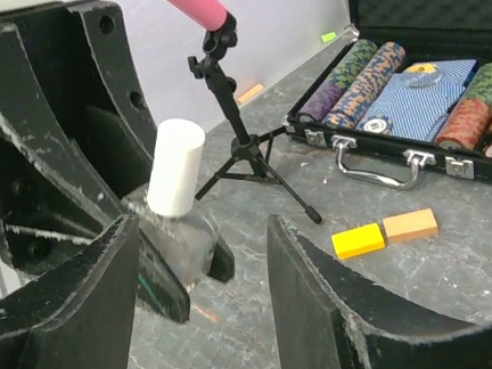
Suppose the yellow block at (357, 242) stays put and the small bottle at (179, 227) gets nudged away from it. Seen from the camera, does the small bottle at (179, 227) slide left or right?
Options: left | right
Answer: left
Measuring distance in pixels from the image's bottom edge, which of the small bottle at (179, 227) or the white cap at (179, 149) is closer?
Options: the white cap | the small bottle
Answer: the small bottle
After a horizontal flip of the picture, which one should I tell a viewer is the rightmost, the yellow block at (357, 242) or the white cap at (179, 149)?
Options: the yellow block | the white cap
Answer: the white cap
For which would a laser rangefinder at the camera measure a longer light flight time: the small bottle at (179, 227) or the yellow block at (357, 242)?
Options: the small bottle | the yellow block
Answer: the yellow block
